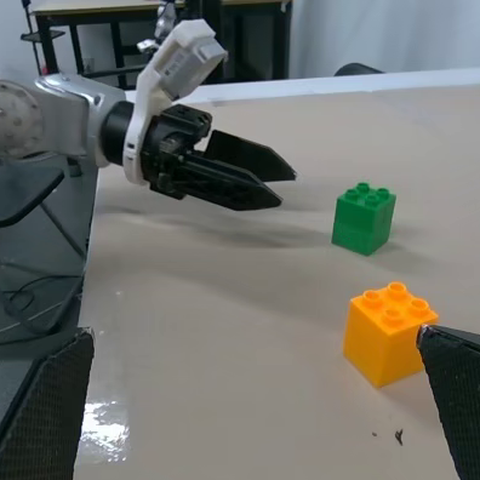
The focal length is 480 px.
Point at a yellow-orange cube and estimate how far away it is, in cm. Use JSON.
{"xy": [386, 332], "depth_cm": 22.0}
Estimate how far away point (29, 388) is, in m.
0.070
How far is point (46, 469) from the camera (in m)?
0.073
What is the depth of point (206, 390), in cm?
24.2
